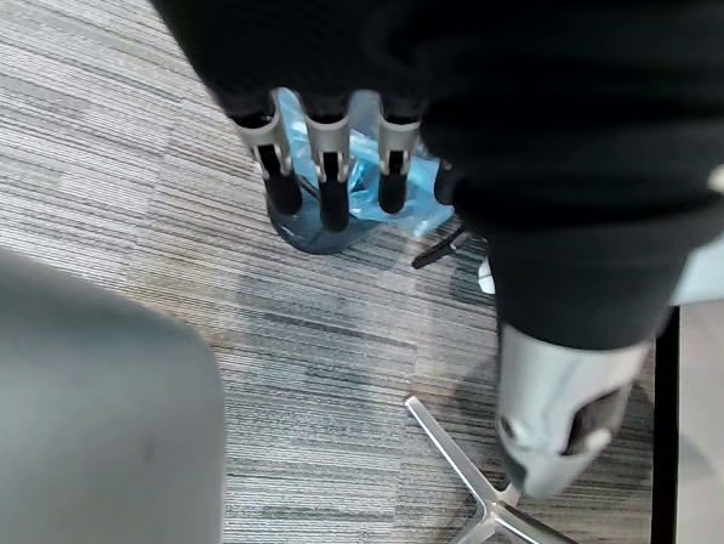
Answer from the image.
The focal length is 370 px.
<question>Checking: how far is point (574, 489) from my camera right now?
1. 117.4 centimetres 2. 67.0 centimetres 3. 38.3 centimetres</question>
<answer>2. 67.0 centimetres</answer>
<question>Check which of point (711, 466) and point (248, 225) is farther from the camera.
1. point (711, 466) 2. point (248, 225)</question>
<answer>1. point (711, 466)</answer>
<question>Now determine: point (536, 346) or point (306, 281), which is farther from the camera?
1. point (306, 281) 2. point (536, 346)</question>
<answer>1. point (306, 281)</answer>
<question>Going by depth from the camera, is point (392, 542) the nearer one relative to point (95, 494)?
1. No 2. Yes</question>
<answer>1. No</answer>
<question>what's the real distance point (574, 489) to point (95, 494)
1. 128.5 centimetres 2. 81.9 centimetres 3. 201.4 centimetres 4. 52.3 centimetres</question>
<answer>2. 81.9 centimetres</answer>
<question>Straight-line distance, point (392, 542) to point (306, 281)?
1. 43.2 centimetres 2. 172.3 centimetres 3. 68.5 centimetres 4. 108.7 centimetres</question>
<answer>1. 43.2 centimetres</answer>
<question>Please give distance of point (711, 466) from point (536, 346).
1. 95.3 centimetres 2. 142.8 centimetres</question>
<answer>1. 95.3 centimetres</answer>
